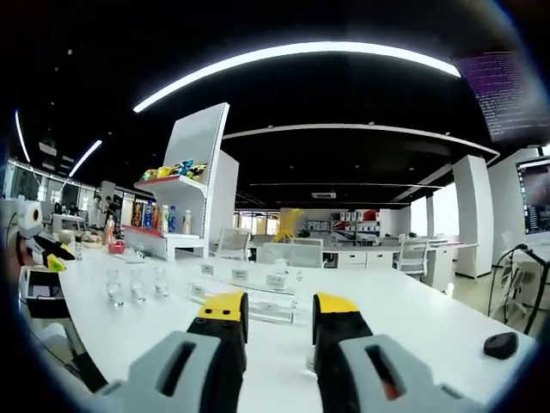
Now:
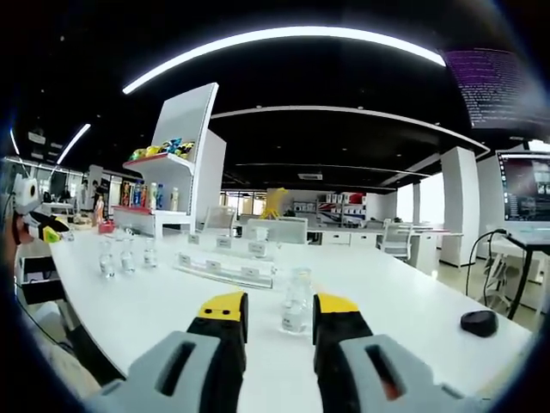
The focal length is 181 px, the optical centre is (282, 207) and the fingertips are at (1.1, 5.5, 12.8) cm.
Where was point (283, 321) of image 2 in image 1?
[306, 363]
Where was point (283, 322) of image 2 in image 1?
[306, 364]
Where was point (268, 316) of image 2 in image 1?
[290, 357]
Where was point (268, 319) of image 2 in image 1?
[290, 361]
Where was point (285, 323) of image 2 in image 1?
[309, 365]
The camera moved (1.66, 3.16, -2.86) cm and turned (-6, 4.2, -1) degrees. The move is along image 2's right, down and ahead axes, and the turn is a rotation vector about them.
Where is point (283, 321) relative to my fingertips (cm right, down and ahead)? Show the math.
In image 1: (306, 363)
Lens distortion: too large to triangulate
Estimated depth ≈ 25.5 cm
Right of the camera ≈ 0.1 cm
Down from the camera ≈ 18.7 cm
Offset = (right, down, depth) - fingertips = (0.1, 18.7, 25.5) - (1.1, 5.5, 12.8) = (-1.0, 13.2, 12.7) cm
Between the fingers? no
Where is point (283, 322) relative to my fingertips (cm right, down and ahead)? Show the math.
In image 1: (306, 364)
Lens distortion: too large to triangulate
Estimated depth ≈ 25.4 cm
Right of the camera ≈ 0.1 cm
Down from the camera ≈ 18.8 cm
Offset = (right, down, depth) - fingertips = (0.1, 18.8, 25.4) - (1.1, 5.5, 12.8) = (-1.0, 13.3, 12.6) cm
Between the fingers? no
